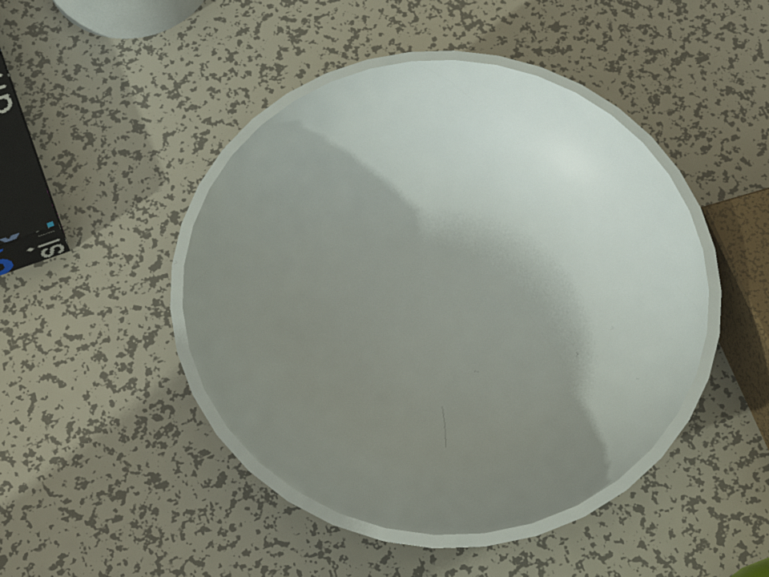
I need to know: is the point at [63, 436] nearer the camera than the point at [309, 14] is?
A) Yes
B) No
A
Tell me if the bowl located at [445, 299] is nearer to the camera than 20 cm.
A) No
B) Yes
A
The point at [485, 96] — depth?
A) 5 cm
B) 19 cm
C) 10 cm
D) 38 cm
D
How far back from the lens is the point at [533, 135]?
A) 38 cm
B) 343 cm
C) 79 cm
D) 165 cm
A
